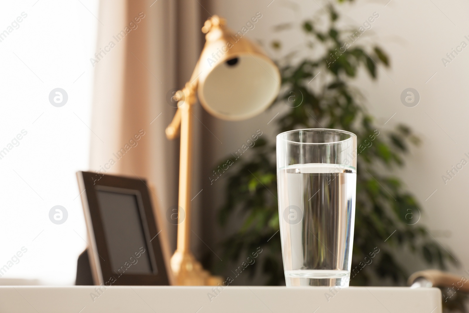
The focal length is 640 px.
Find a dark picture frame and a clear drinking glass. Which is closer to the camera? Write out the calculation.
Dark picture frame: pixel (100, 233), depth ≈ 79.8 cm
Clear drinking glass: pixel (316, 204), depth ≈ 58.5 cm
Depths: 58.5 < 79.8
Closer to the camera: clear drinking glass
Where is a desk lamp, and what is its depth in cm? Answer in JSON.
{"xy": [224, 98], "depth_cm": 108.1}
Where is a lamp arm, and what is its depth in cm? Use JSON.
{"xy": [181, 100], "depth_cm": 112.0}
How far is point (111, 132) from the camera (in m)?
1.260
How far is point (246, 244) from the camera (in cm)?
148.7
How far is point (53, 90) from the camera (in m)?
1.091
